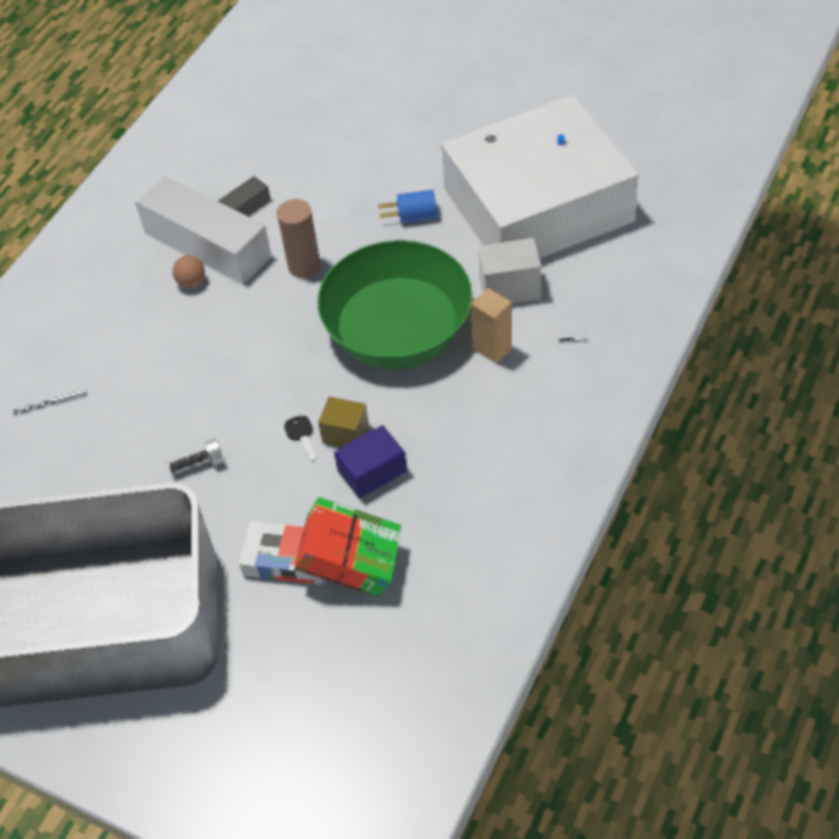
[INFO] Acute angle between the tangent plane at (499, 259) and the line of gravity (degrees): 90 deg
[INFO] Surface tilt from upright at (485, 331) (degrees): 0 deg
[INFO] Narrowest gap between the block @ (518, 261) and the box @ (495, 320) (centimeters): 3.3 cm
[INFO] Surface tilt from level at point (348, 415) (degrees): 1 deg
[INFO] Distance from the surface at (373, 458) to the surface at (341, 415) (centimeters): 5.4 cm
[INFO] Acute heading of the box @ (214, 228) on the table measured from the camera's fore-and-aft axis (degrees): 49 deg
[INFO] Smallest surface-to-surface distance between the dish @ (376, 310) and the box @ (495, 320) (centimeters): 0.7 cm
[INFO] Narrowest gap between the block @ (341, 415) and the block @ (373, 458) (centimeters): 0.8 cm
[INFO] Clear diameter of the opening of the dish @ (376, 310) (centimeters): 13.5 cm
